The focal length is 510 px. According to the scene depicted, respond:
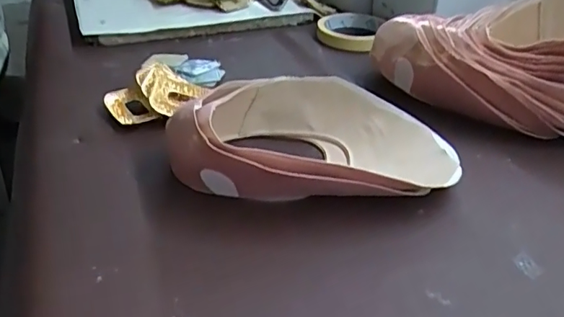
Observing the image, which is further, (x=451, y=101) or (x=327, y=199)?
(x=451, y=101)

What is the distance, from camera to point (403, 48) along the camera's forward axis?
491 mm

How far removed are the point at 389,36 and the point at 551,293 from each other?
28.9 cm

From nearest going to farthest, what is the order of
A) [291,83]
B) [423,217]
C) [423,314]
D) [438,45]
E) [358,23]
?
[423,314], [423,217], [291,83], [438,45], [358,23]

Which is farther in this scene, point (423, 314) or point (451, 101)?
point (451, 101)

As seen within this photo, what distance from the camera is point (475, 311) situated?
0.975ft

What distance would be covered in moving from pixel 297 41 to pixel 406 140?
0.895ft

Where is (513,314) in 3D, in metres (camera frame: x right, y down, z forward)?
(0.135, 0.091, 0.299)

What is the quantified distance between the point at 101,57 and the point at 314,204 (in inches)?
14.44

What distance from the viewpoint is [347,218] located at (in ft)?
1.162

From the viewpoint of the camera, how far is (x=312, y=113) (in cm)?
42.7

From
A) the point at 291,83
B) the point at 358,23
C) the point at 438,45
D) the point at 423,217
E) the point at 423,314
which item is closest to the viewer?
the point at 423,314

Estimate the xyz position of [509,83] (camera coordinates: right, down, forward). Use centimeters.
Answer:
(19.1, -6.3, 43.0)

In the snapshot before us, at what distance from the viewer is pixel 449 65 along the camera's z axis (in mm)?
452

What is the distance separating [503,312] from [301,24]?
0.474 meters

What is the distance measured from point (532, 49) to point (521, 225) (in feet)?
0.501

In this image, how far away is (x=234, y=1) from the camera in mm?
666

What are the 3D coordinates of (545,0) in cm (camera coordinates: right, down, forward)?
(23.7, -14.2, 46.1)

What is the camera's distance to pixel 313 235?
13.69 inches

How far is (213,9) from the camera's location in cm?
67.2

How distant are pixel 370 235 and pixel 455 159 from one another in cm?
10.4

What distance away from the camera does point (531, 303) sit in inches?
12.01

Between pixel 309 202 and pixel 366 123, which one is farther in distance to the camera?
pixel 366 123
